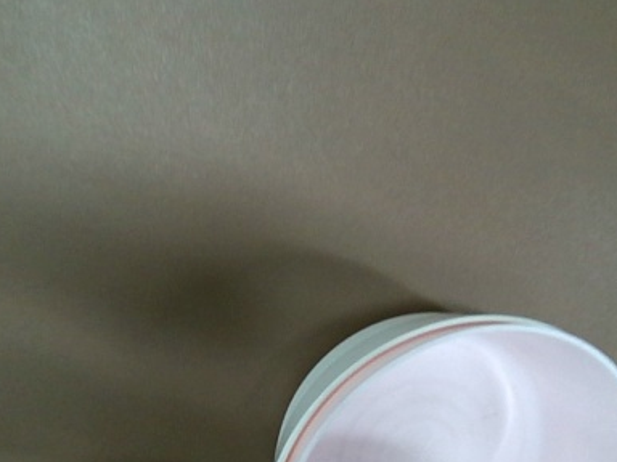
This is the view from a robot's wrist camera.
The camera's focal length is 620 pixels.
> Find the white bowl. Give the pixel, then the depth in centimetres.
(336, 379), 16.9 cm
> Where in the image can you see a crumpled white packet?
Not in frame
